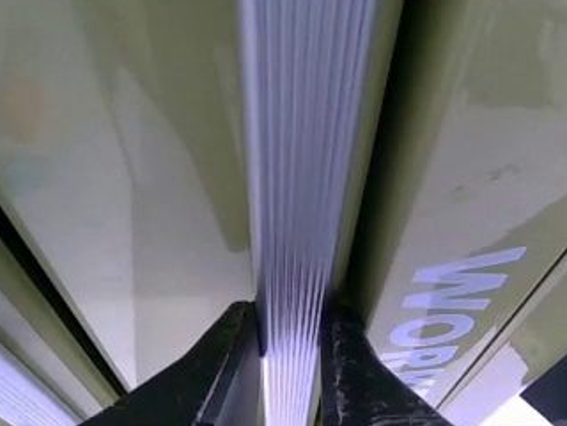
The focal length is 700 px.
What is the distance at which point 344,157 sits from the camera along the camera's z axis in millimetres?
91

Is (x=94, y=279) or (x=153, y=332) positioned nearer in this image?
(x=94, y=279)

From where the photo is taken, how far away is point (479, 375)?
0.172 metres

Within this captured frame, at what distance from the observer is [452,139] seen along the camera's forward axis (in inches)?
3.32

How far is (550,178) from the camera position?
0.093m

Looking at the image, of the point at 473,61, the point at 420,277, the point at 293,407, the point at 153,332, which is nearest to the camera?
the point at 473,61

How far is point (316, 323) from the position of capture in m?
0.137

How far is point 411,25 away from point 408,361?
0.097m

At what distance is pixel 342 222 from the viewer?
0.107 metres

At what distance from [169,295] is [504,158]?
0.075m

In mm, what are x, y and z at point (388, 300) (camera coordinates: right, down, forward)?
(19, 16, 126)

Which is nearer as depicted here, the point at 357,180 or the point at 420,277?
the point at 357,180

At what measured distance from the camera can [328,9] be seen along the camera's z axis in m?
0.069

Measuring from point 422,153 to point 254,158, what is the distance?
0.022 meters

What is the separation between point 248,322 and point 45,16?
70mm

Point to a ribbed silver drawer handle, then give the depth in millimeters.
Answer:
(303,162), 92 millimeters

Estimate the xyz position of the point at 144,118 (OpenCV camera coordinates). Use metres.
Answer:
(-0.018, -0.012, 0.090)

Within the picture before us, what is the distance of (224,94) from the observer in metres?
0.087
